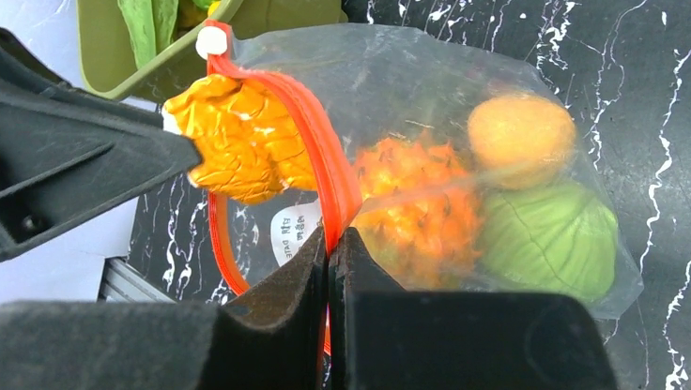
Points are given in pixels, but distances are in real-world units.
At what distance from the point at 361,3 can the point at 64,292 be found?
641 mm

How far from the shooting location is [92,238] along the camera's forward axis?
2.226 ft

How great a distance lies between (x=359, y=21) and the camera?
1.466 ft

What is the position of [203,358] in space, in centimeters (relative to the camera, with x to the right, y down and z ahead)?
(-1.2, 1.4, 3.5)

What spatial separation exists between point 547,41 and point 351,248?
31.3cm

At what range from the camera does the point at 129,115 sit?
0.631 feet

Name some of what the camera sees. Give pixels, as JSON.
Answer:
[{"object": "orange pineapple", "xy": [420, 206]}, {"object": "green cabbage", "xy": [542, 241]}]

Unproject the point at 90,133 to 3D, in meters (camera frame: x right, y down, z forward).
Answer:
(-0.105, -0.025, 0.169)

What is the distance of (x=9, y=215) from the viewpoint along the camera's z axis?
16.4cm

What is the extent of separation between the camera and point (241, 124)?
184 mm

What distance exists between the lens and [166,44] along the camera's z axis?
0.445 m

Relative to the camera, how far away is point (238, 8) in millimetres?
326

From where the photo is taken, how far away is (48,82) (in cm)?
19.2

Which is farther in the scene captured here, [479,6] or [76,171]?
[479,6]

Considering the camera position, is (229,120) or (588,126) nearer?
(229,120)

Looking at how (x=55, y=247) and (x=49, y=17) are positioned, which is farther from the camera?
(x=55, y=247)

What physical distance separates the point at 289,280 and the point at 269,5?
12.42 inches

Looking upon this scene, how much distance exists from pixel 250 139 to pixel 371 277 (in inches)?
4.42
